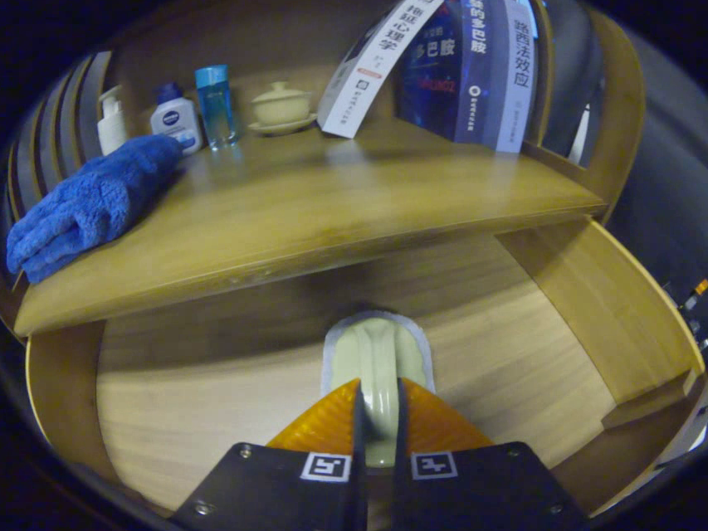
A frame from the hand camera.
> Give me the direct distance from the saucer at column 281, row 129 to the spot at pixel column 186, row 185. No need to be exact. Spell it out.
Fourteen centimetres
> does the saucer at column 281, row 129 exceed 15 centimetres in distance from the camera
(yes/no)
Yes
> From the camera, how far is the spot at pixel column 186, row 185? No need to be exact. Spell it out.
Twenty centimetres
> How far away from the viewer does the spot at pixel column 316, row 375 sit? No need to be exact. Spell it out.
Eighteen centimetres
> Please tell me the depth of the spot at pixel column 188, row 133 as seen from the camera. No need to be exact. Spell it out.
Twenty-six centimetres
